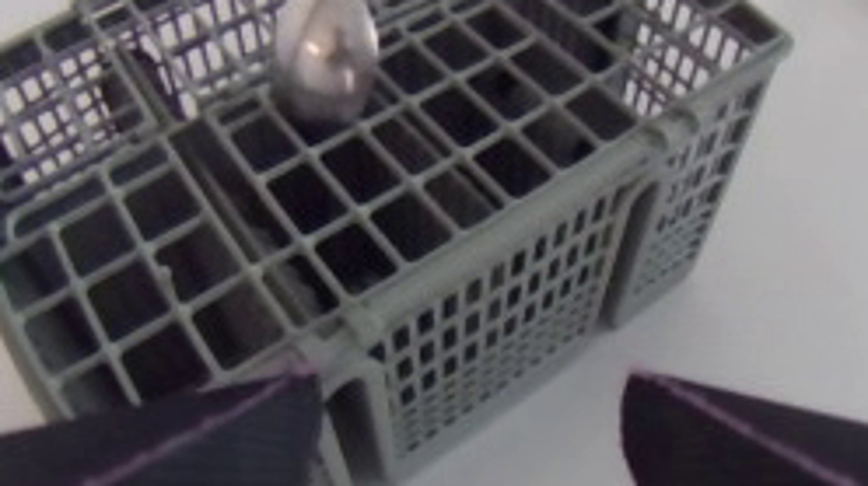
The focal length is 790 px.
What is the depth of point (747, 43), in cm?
21.2
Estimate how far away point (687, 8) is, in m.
0.223
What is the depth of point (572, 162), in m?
0.194
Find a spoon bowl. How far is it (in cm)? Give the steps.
Location: (323, 40)
Endpoints: (274, 38), (381, 56)
Size in the image = √((381 − 274)² + (56 − 38)²) = 109 px
Real size ≈ 2.6 cm
Depth = focal length × real size ÷ size in the image = 790 × 2.6 ÷ 109 = 18.8 cm
